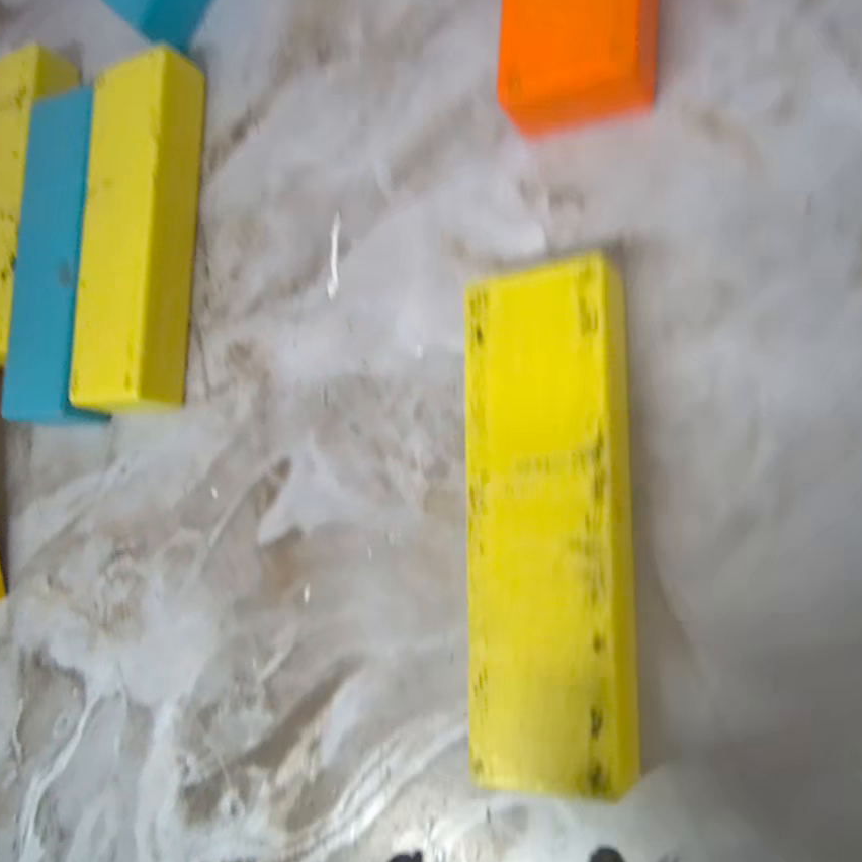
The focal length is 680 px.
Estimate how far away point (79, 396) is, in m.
0.18
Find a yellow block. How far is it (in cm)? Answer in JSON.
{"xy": [550, 504], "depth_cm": 12.2}
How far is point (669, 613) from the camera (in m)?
0.12
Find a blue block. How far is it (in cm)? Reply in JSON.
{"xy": [58, 134], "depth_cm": 19.8}
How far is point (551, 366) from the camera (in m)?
0.12
